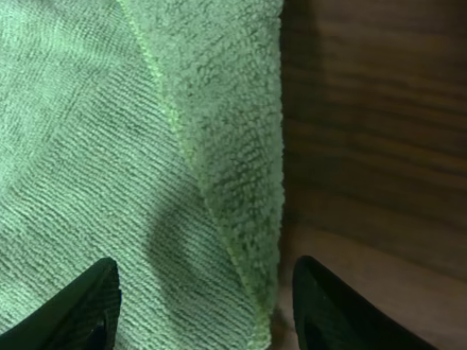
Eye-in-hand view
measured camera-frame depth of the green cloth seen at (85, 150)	132 mm.
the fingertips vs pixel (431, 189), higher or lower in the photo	Lower.
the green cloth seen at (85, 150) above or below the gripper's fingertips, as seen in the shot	Above.
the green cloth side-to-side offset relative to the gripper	45 mm left.
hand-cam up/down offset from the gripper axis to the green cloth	19 mm up.
